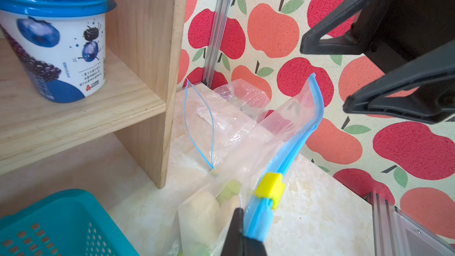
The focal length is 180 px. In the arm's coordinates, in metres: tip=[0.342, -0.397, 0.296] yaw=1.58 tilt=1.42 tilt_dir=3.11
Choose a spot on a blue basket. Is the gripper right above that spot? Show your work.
Blue basket: at (62, 237)
Going straight down, the gripper lands at: (243, 215)
Gap right in the picture ≈ -0.179 m
Gap up in the picture ≈ 0.052 m (measured parallel to the ground, though from here the point appears below the landing spot)
Picture right, in the arm's axes = (cos(yaw), sin(yaw)) = (cos(1.58), sin(1.58)) = (-0.009, 1.000)
Picture up, in the arm's axes = (-sin(yaw), cos(yaw)) = (-1.000, -0.009)
Move = gap right * picture right + gap up * picture up = -0.179 * (-0.009, 1.000) + 0.052 * (-1.000, -0.009) = (-0.050, -0.179) m
New position = tip + move = (0.342, -0.397) + (-0.050, -0.179) = (0.292, -0.576) m
Distance to move = sqrt((-0.050)^2 + (-0.179)^2) = 0.186 m
Lined up (within 0.02 m)? 0.186 >= 0.02, so no
